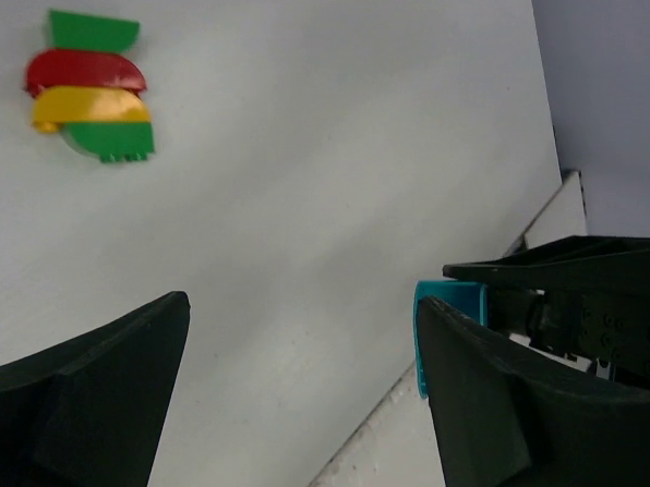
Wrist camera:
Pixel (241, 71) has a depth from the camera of 328 mm.
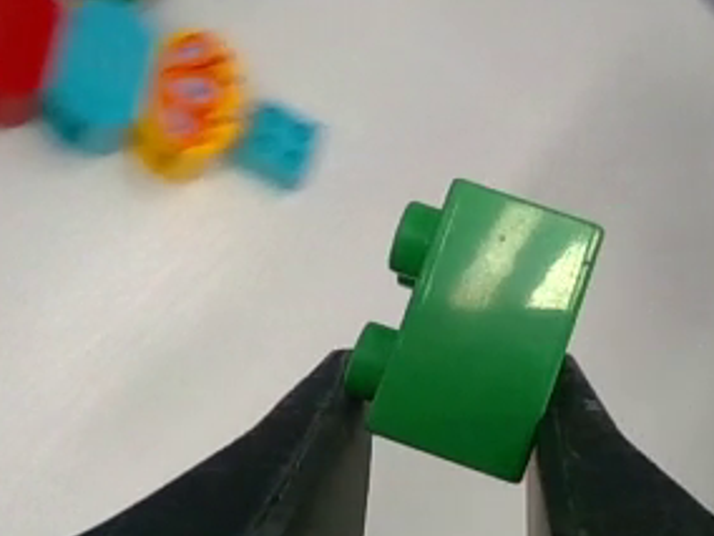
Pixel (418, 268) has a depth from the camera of 125 mm.
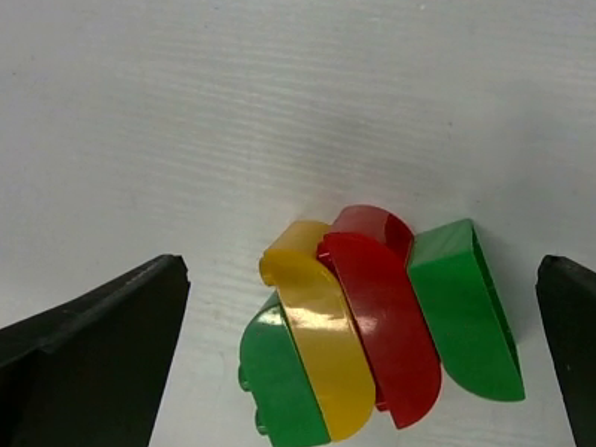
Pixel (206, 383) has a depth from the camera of 227 mm.
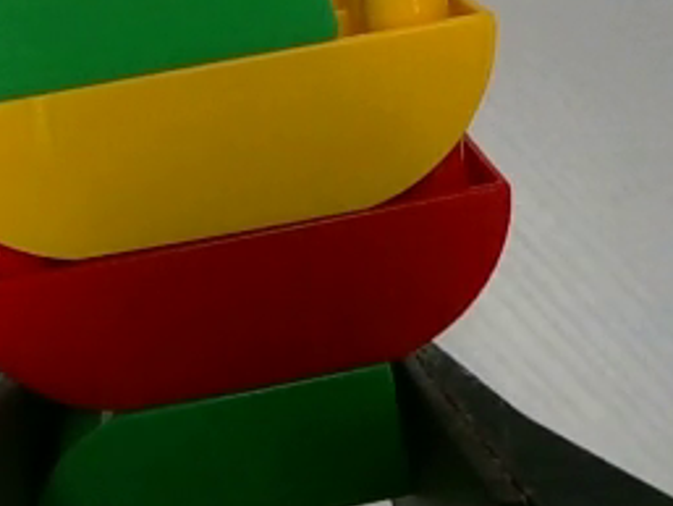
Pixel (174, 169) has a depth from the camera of 104 mm.
